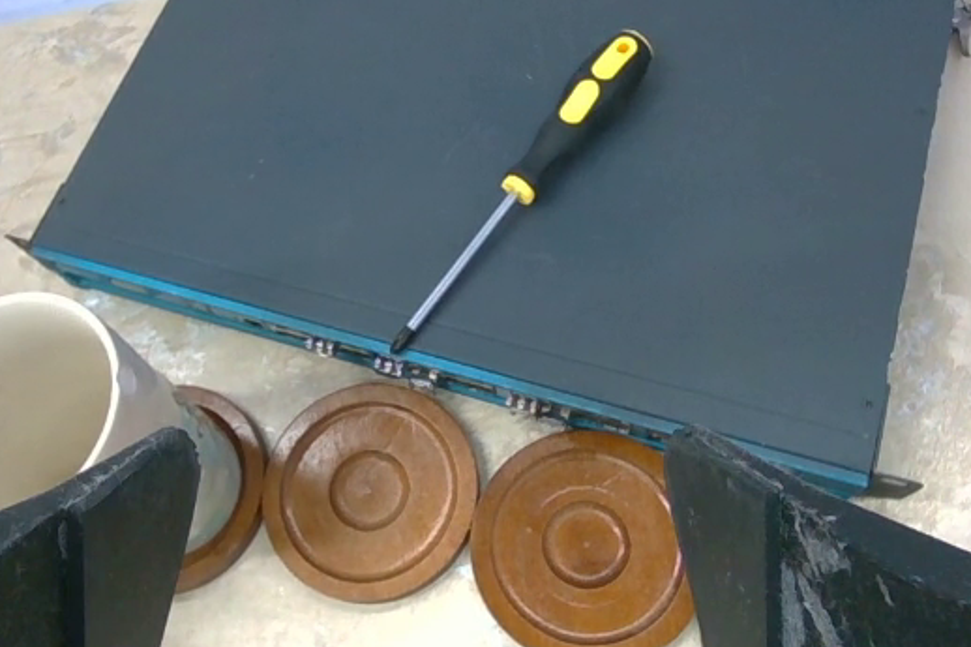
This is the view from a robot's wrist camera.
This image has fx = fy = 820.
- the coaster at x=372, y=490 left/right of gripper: left
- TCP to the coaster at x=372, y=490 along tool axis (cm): 12.1
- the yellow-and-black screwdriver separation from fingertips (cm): 30.0
